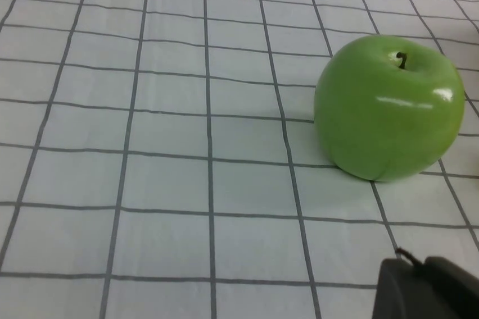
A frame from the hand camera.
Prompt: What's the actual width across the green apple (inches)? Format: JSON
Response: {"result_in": 3.0}

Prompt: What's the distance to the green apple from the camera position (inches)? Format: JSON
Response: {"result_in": 9.9}

